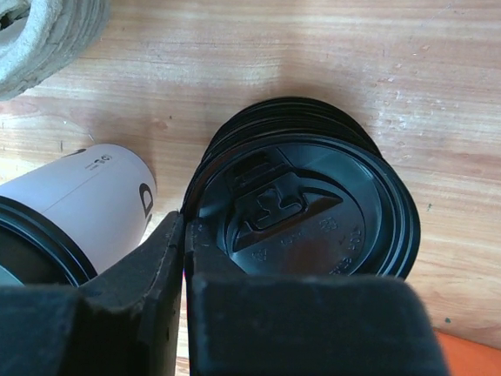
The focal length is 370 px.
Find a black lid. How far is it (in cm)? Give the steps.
Position in the image: (299, 194)
Endpoints: (191, 184), (406, 188)
Span in pixels = √((406 - 191)² + (188 - 184)²) = 215 px
True span ≈ 8.7 cm
Distance = focal length · true span / span in pixels = 370 · 8.7 / 215 = 15.0 cm
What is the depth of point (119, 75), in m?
0.216
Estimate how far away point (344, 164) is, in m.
0.155
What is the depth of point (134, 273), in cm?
8.5
